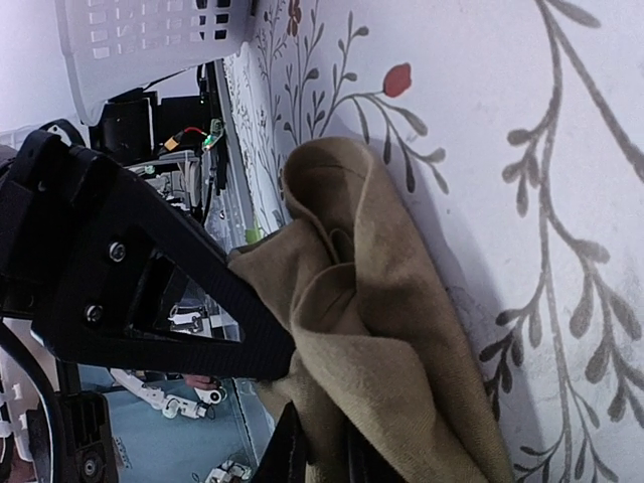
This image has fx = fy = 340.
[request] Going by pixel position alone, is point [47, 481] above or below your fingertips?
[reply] Below
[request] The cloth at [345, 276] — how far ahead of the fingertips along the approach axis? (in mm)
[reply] 13
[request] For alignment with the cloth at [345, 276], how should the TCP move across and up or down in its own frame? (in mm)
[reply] right 4, up 41
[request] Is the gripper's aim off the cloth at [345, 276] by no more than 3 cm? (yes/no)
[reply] No
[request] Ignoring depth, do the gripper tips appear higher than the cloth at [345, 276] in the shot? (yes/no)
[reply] No
